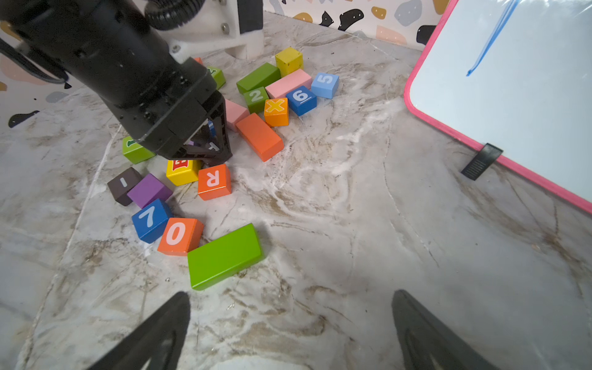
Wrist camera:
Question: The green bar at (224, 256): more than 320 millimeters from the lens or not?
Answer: No

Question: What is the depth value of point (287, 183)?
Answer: 220 millimeters

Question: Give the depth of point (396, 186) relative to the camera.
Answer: 203 millimeters

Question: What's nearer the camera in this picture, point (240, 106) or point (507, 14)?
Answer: Point (507, 14)

